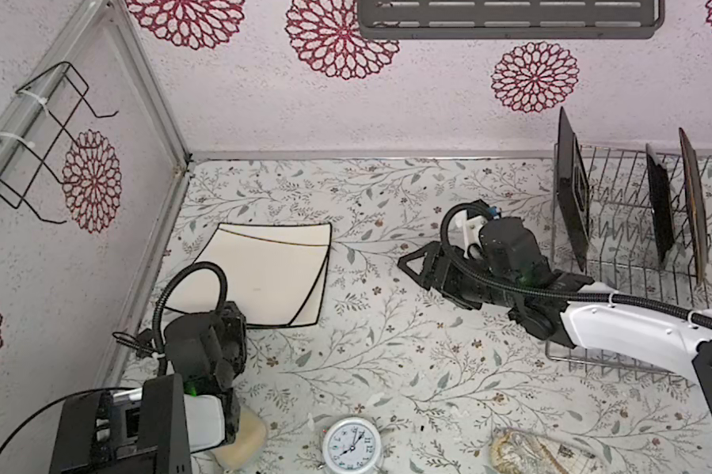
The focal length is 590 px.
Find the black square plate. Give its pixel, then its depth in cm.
(572, 189), 92.2 cm
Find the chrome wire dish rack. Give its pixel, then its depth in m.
(624, 257), 1.077 m
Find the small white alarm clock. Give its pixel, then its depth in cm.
(352, 450), 82.2 cm
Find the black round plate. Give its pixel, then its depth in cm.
(659, 178), 95.3 cm
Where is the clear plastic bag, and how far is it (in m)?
(542, 465), 0.815 m
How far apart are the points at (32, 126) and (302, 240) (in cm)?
44.9
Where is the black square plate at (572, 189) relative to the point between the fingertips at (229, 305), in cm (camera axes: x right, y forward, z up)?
54.2, -1.6, 18.5
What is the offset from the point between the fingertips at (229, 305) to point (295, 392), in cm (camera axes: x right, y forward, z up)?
11.0, -2.3, -13.0
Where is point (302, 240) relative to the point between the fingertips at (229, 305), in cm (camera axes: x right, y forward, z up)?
8.6, 13.8, 9.8
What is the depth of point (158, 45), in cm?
106.4
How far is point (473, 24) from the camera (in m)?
0.948
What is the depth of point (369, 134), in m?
1.240
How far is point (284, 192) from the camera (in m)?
1.174
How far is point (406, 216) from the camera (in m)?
1.138
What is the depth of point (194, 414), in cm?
61.0
